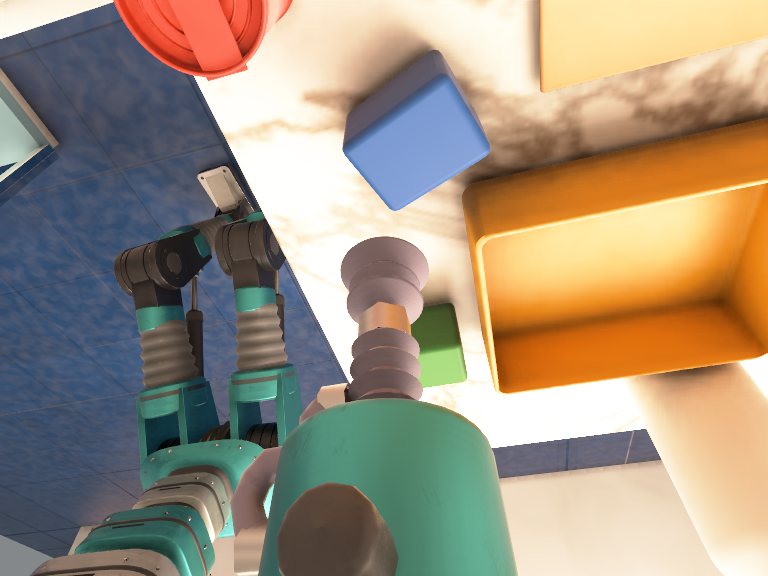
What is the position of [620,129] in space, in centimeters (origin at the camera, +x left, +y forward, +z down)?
(-11.7, 21.8, -7.8)

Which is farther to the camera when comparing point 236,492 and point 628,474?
point 628,474

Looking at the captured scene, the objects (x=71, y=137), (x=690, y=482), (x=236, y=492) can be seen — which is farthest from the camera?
(x=71, y=137)

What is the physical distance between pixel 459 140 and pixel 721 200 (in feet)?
0.547

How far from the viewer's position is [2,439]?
209.3 cm

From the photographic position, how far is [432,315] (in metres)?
0.288

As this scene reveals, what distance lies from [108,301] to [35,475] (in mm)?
1571

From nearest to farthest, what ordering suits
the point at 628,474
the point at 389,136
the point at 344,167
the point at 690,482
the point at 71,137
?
the point at 389,136, the point at 344,167, the point at 690,482, the point at 71,137, the point at 628,474

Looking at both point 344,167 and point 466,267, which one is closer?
point 344,167

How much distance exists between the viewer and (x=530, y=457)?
2251mm

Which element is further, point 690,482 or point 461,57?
point 690,482

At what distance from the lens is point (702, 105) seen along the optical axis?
0.210 meters

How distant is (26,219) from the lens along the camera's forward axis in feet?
4.172

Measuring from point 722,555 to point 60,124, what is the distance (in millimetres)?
1406

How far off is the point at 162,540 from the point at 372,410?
1.989ft

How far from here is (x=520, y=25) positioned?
18.7 cm

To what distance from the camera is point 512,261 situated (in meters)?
0.269

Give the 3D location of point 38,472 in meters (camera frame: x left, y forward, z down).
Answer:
(1.816, 2.321, 0.970)

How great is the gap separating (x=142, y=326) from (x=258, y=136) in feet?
2.312

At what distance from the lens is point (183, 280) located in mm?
861

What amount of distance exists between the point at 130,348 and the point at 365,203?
5.640 feet

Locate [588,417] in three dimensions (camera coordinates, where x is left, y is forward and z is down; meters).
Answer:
(-0.182, 0.394, 0.115)

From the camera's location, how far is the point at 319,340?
1635 mm
